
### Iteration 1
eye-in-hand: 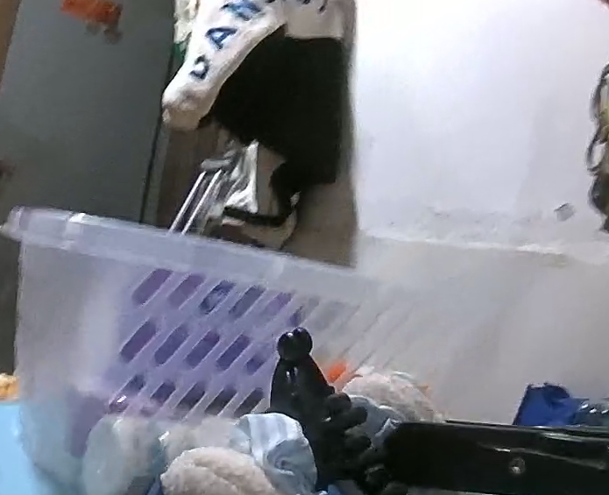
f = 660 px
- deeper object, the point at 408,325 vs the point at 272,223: The point at 272,223
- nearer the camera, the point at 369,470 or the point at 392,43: The point at 369,470

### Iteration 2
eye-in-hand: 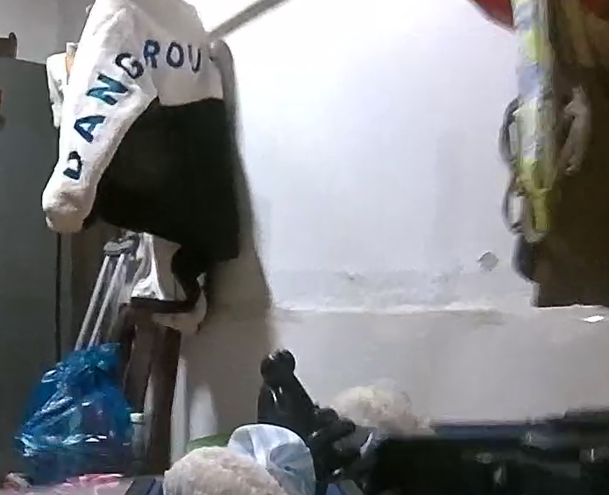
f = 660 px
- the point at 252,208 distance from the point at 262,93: 0.27 metres
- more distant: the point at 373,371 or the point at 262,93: The point at 262,93
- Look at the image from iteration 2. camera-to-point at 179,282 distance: 1.47 metres
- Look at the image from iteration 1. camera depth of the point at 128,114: 2.76 metres
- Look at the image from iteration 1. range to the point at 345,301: 0.32 metres
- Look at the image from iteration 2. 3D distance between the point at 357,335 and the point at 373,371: 0.08 metres
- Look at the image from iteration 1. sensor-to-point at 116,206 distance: 2.77 metres
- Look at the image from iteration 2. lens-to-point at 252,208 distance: 1.47 metres
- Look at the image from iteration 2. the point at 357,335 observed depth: 1.18 metres
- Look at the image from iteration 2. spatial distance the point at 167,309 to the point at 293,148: 0.49 metres
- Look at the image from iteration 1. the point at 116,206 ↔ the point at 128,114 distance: 0.41 metres
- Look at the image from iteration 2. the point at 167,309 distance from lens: 1.52 metres
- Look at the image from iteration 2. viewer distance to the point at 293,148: 1.36 metres
